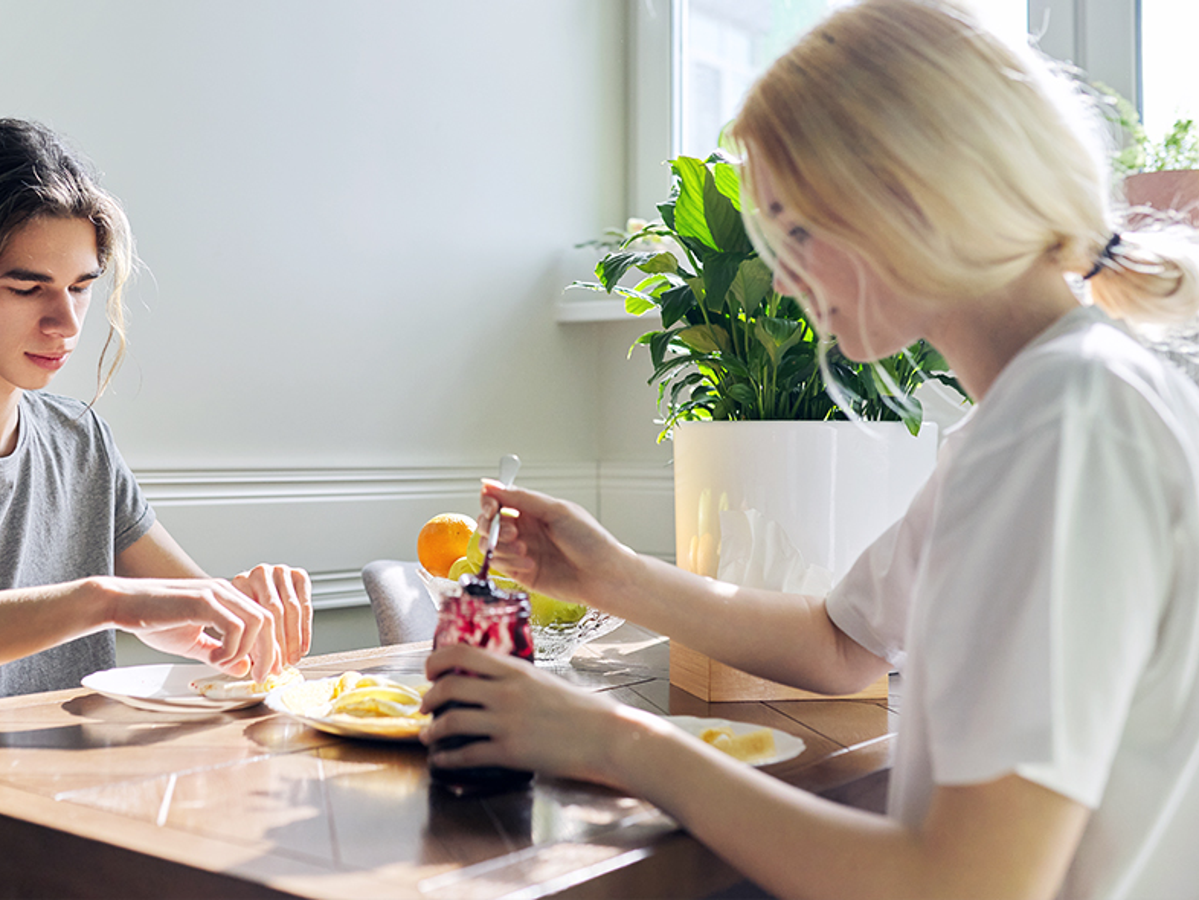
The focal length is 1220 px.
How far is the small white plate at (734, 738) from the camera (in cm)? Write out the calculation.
Opposite edges: (664, 719), (805, 747)
Real size ≈ 12.0 cm
Apparent size = sqrt((805 - 664)^2 + (747 - 719)^2) = 144 px
Distance from the camera = focal length * real size / apparent size = 1220 * 12.0 / 144 = 101.7 cm
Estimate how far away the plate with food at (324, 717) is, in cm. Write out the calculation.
Opposite edges: (268, 707), (428, 715)
Real size ≈ 13.6 cm
Apparent size = sqrt((428 - 268)^2 + (715 - 707)^2) = 160 px
Distance from the camera = focal length * real size / apparent size = 1220 * 13.6 / 160 = 103.7 cm
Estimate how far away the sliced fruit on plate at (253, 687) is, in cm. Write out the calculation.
Opposite edges: (196, 692), (302, 678)
Real size ≈ 10.1 cm
Apparent size = sqrt((302 - 196)^2 + (692 - 678)^2) = 107 px
Distance from the camera = focal length * real size / apparent size = 1220 * 10.1 / 107 = 115.2 cm
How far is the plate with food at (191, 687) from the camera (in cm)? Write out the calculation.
Opposite edges: (82, 679), (303, 679)
Real size ≈ 21.1 cm
Apparent size = 303 - 82 = 221 px
Distance from the camera = focal length * real size / apparent size = 1220 * 21.1 / 221 = 116.5 cm
